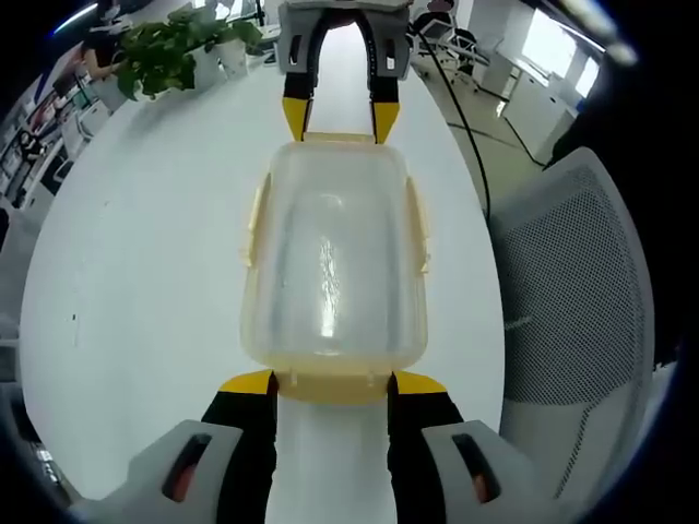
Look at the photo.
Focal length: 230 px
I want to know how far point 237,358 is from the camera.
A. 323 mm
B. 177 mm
B
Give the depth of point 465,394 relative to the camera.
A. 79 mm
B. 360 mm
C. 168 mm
C
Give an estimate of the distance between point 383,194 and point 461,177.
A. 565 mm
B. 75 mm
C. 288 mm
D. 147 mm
D
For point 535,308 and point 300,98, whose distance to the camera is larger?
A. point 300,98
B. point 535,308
B
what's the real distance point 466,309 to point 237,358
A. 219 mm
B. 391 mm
A
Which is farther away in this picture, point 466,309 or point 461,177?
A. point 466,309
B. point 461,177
B
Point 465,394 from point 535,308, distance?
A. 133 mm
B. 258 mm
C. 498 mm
A
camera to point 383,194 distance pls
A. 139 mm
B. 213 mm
B
